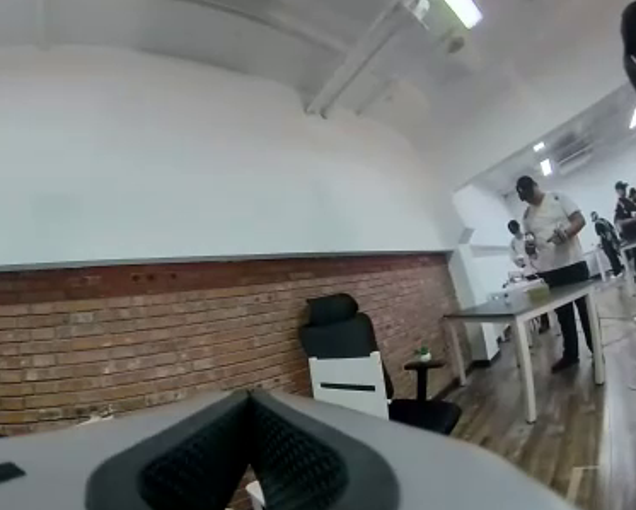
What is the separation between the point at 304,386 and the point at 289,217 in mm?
1000

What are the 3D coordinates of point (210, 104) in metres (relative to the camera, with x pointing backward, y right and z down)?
(-1.497, -0.674, -1.030)

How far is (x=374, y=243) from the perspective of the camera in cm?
199.2

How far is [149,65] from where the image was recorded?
1.30m

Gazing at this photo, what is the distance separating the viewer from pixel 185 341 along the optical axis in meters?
1.06

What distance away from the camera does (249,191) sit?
1438 mm

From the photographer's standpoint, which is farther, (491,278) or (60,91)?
(491,278)

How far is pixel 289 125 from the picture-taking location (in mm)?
1899

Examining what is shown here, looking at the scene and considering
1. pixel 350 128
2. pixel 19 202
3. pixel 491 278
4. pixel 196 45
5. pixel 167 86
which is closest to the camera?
pixel 19 202

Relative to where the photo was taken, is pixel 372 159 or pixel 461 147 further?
pixel 461 147

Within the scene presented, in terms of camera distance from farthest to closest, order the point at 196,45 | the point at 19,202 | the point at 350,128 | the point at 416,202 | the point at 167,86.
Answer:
the point at 416,202 > the point at 350,128 > the point at 196,45 > the point at 167,86 > the point at 19,202

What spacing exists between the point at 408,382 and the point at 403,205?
1.58 meters

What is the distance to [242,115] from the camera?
5.376ft

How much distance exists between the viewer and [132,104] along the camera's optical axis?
44.74 inches

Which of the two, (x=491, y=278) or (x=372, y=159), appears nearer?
(x=372, y=159)

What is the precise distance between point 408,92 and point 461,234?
1686 millimetres

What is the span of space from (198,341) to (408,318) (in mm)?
1743

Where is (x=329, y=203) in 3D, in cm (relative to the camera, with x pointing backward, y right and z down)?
(-183.2, 8.9, -36.1)

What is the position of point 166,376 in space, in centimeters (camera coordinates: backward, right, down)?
(-94.7, -66.5, 55.3)

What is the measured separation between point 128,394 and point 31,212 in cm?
93.0

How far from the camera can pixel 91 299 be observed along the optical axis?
84.5 centimetres

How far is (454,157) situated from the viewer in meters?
2.96

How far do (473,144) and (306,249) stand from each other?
100.79 inches
